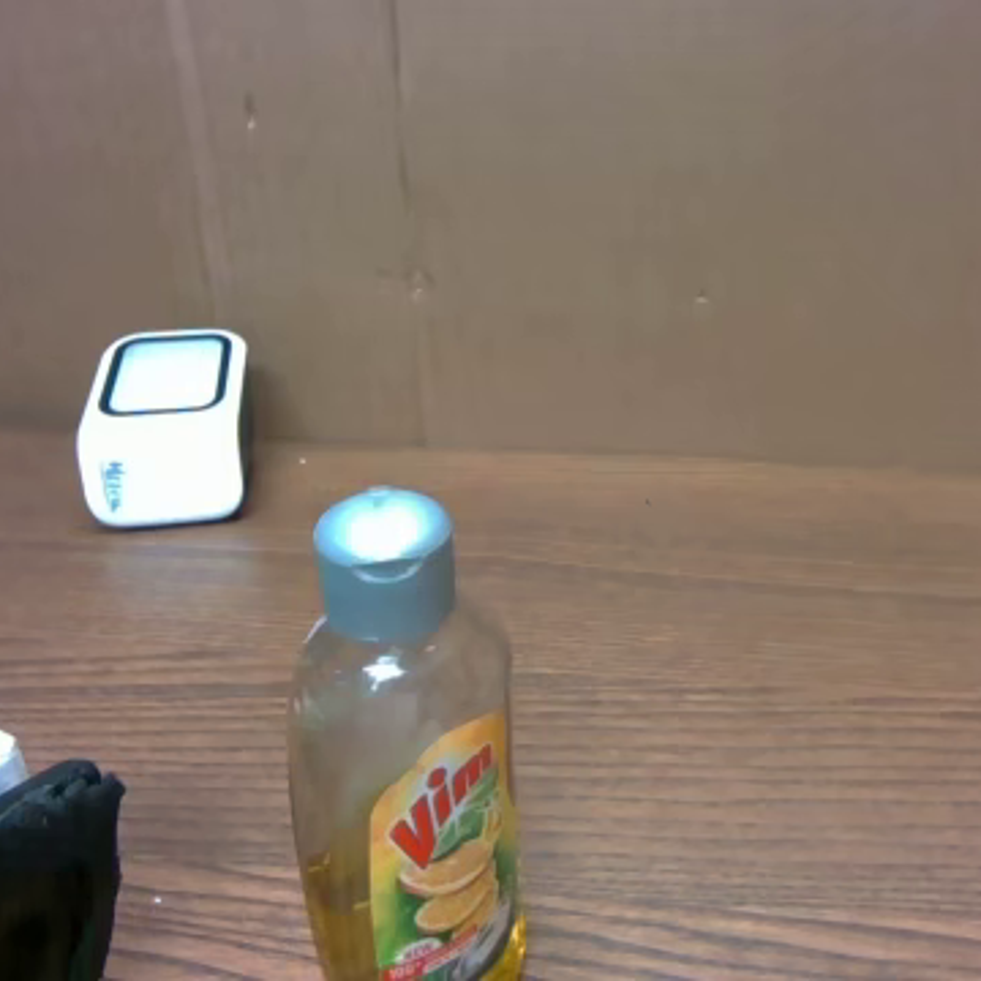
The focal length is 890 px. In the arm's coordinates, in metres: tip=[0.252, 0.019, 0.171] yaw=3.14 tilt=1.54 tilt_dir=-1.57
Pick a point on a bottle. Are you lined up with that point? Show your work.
Bottle: pixel (401, 745)
Where the gripper would land if it went straight down: below the picture
Offset right in the picture ≈ -0.042 m
Offset up in the picture ≈ 0.088 m
Picture right, in the arm's axes = (cos(yaw), sin(yaw)) = (cos(3.14), sin(3.14)) = (-1.000, 0.002)
Picture up, in the arm's axes = (-sin(yaw), cos(yaw)) = (-0.002, -1.000)
Move = offset right × picture right + offset up × picture up = -0.042 × (-1.000, 0.002) + 0.088 × (-0.002, -1.000) = (0.042, -0.088) m
Goal = tip + move = (0.252, 0.019) + (0.042, -0.088) = (0.294, -0.069) m
Length of the move = √(0.042² + (-0.088)²) = 0.098 m
Lined up (within 0.02 m)? 0.098 ≥ 0.02, so no
